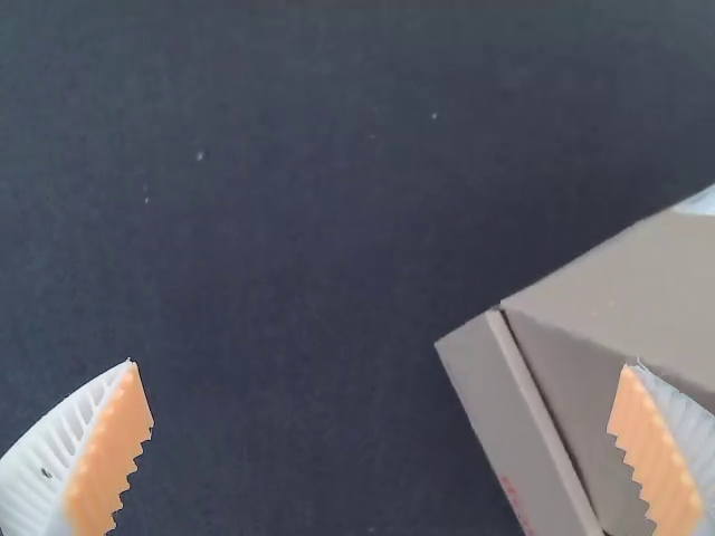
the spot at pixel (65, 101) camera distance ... 30.4 cm
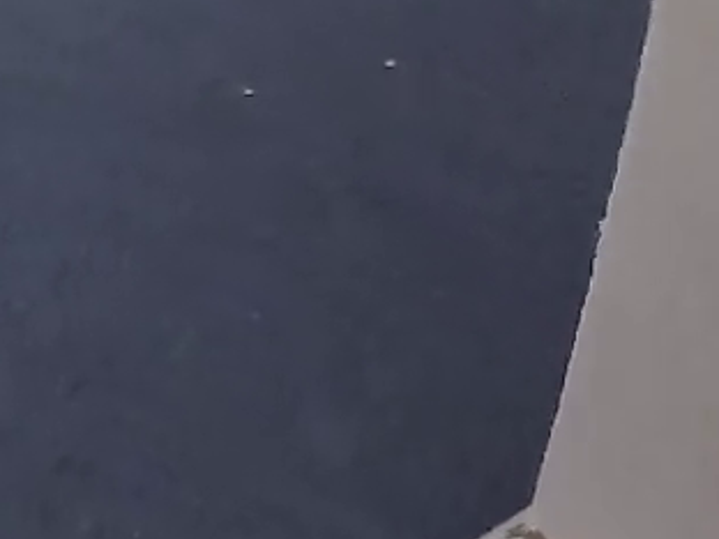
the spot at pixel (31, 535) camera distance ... 26.2 cm
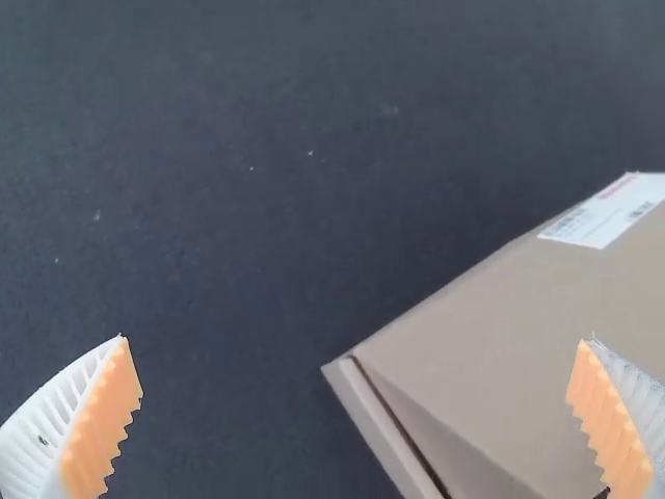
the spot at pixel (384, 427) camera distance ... 21.3 cm
